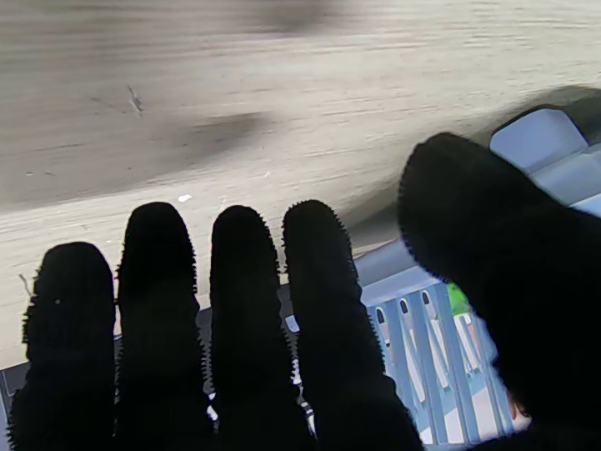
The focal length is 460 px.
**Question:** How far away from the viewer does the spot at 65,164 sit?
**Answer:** 12.8 cm

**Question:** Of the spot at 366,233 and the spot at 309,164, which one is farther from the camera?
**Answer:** the spot at 366,233

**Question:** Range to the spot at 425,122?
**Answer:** 21.6 cm

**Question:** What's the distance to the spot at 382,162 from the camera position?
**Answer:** 24.6 cm

